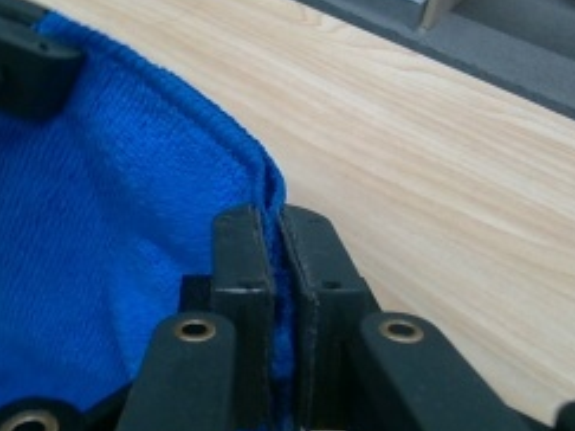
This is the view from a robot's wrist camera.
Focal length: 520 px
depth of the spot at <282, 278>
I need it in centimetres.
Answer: 8.9 cm
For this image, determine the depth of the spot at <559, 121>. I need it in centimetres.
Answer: 33.7 cm
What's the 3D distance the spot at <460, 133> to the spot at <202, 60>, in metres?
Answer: 0.173 m
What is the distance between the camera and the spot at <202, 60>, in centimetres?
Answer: 34.9 cm
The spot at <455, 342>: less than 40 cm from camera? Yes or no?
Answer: yes
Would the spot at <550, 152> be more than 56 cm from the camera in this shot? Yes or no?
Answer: no
